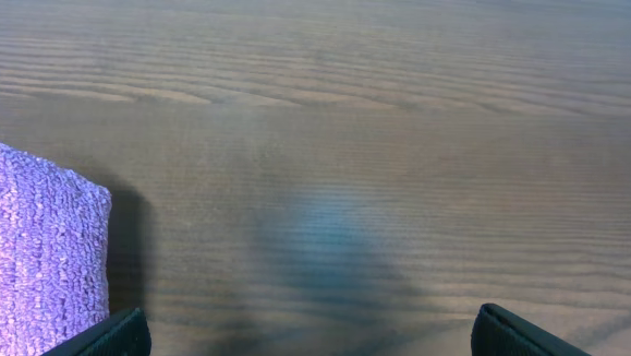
The off-center distance of the purple cloth @ (32, 209) from the gripper centerline is 107 mm left.
Along the gripper's pointing direction, the purple cloth @ (32, 209) lies ahead of the fingertips by 52 mm.
